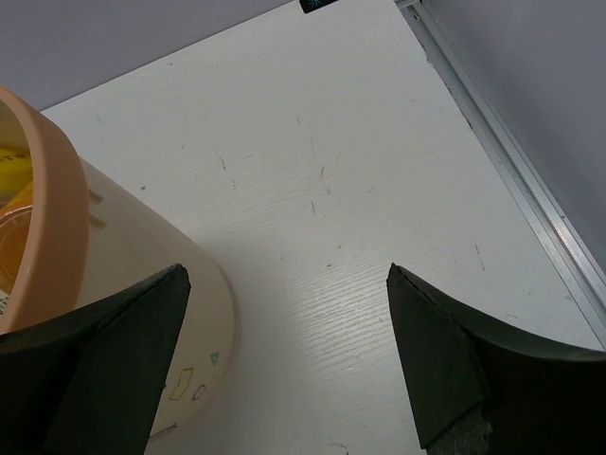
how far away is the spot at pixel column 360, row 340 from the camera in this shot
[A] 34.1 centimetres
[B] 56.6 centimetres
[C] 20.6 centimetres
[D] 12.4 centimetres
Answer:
A
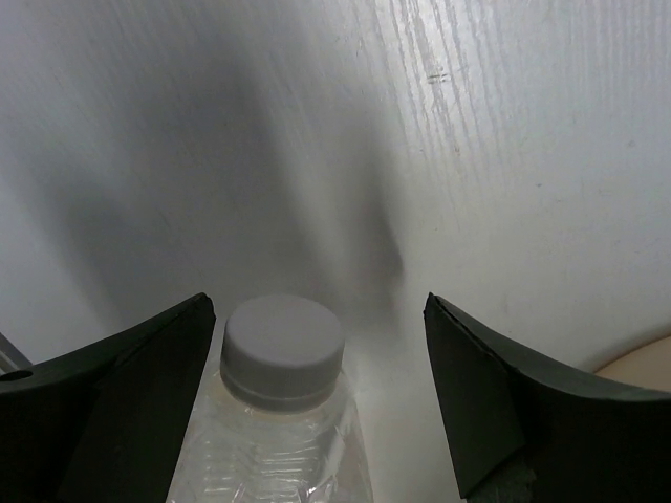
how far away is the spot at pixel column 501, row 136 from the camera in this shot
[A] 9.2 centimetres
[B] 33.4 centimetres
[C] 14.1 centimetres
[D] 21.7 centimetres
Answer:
C
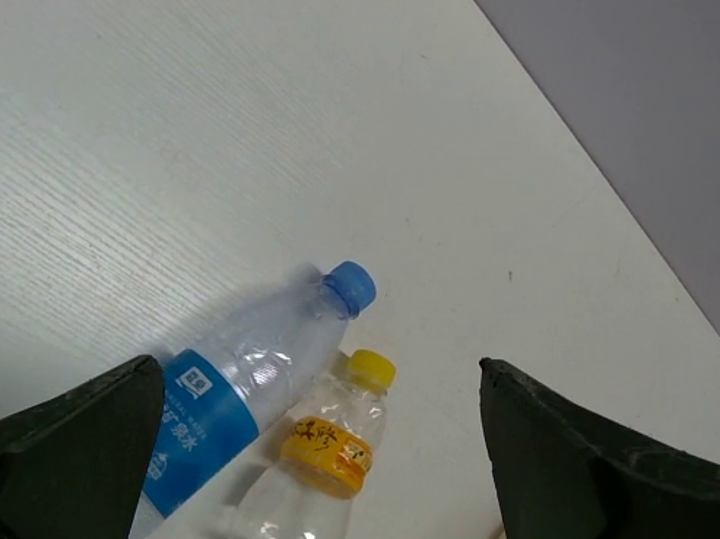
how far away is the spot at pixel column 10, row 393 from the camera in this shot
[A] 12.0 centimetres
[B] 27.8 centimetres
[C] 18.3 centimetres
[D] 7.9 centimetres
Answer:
B
